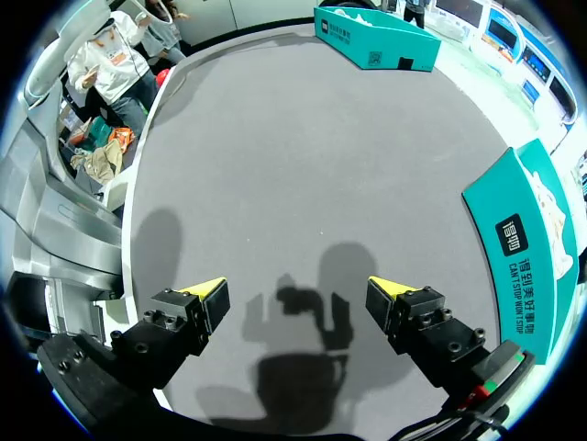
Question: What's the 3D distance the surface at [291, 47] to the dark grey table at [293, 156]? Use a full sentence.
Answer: From the surface at [291, 47] to the dark grey table at [293, 156] it is 51.8 centimeters.

